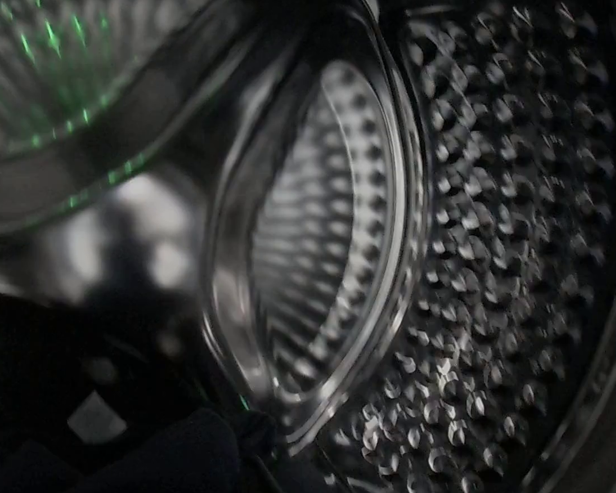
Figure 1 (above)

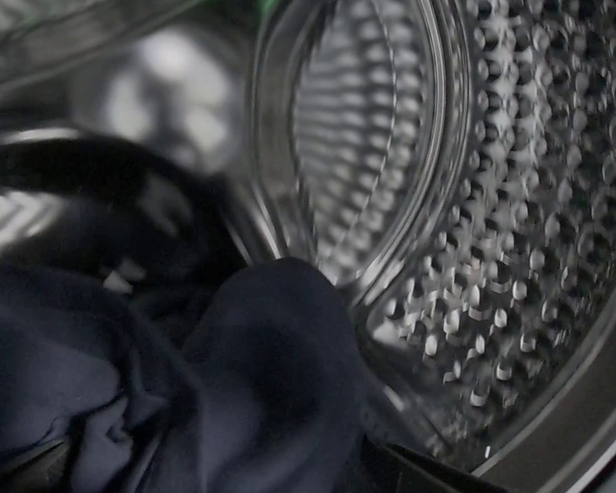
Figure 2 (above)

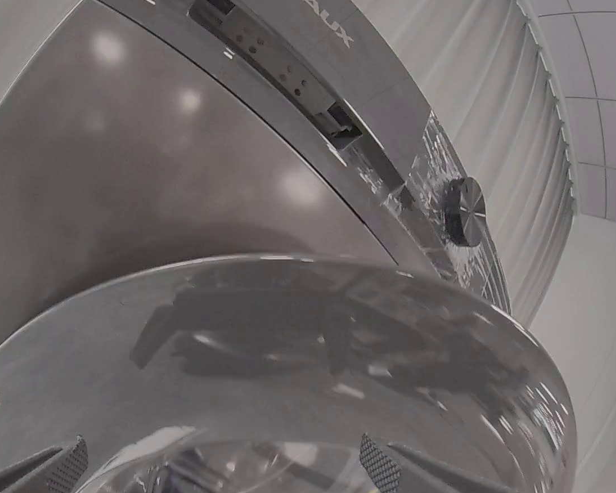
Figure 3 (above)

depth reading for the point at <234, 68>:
5.7 inches
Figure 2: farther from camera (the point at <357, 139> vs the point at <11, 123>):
The point at <357, 139>
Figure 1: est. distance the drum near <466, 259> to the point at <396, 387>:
4.9 inches
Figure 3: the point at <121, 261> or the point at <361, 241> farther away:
The point at <361, 241>
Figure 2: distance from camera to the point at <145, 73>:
5.2 inches
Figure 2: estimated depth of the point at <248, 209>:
7.7 inches
